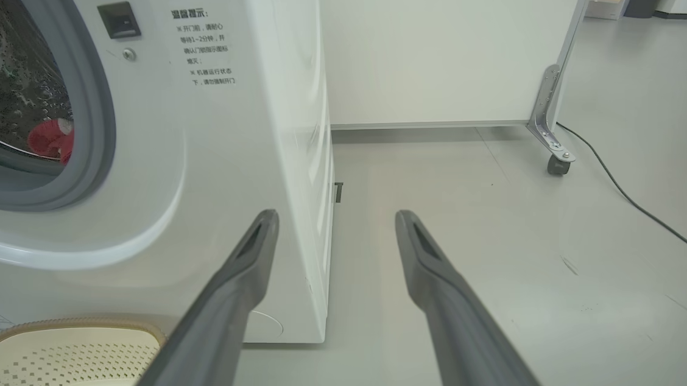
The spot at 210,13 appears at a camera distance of 158mm.
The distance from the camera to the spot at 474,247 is 593mm.
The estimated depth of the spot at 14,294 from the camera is 352mm.
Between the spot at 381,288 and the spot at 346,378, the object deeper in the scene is the spot at 381,288.
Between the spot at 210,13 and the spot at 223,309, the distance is 162mm.
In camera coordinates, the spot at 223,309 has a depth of 65mm.
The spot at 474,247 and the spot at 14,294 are 726mm apart.
